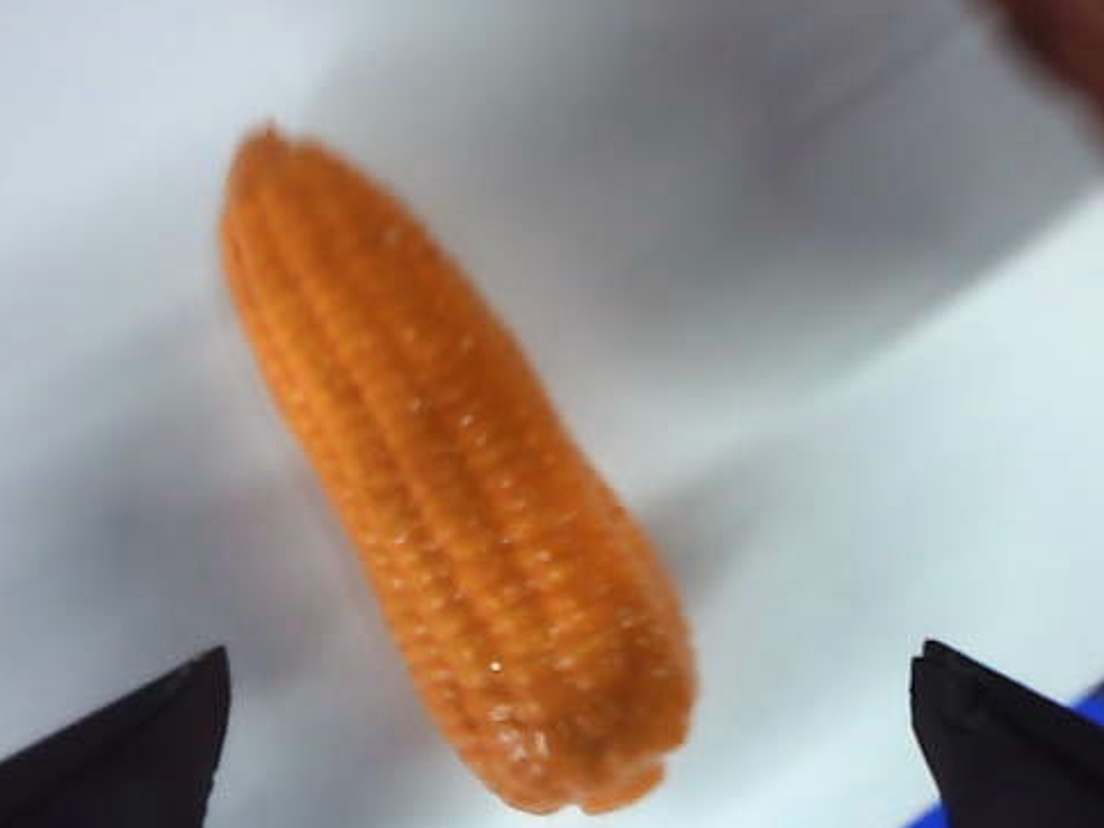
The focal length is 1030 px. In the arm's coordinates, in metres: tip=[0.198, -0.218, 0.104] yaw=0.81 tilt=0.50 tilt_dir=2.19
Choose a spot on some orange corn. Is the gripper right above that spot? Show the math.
Orange corn: pixel (525, 596)
Where the gripper would land: (562, 671)
Offset right in the picture ≈ -0.006 m
Offset up in the picture ≈ 0.011 m
Picture right, in the arm's axes = (cos(yaw), sin(yaw)) = (cos(0.81), sin(0.81)) = (0.689, 0.724)
Picture up, in the arm's axes = (-sin(yaw), cos(yaw)) = (-0.724, 0.689)
Move = offset right * picture right + offset up * picture up = -0.006 * (0.689, 0.724) + 0.011 * (-0.724, 0.689) = (-0.012, 0.003) m
New position = tip + move = (0.198, -0.218) + (-0.012, 0.003) = (0.186, -0.215) m
Length of the move = sqrt((-0.012)^2 + 0.003^2) = 0.012 m
Lined up (within 0.02 m)? 0.012 < 0.02, so yes
